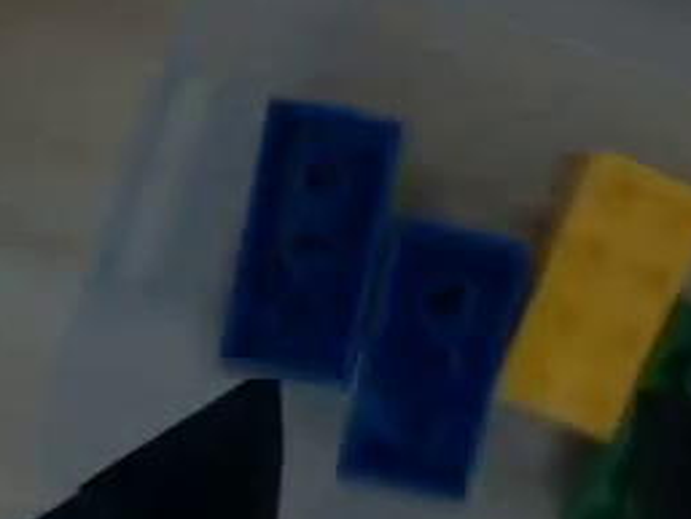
The distance between the lens and pixel x=168, y=415 is 240 millimeters.
Given pixel x=33, y=439 and pixel x=267, y=439, the farther one from the lens is pixel x=33, y=439.
Given pixel x=686, y=369 and pixel x=321, y=402, the farther one from the lens is pixel x=321, y=402.
Pixel x=213, y=498 sits 76 millimeters from the camera.
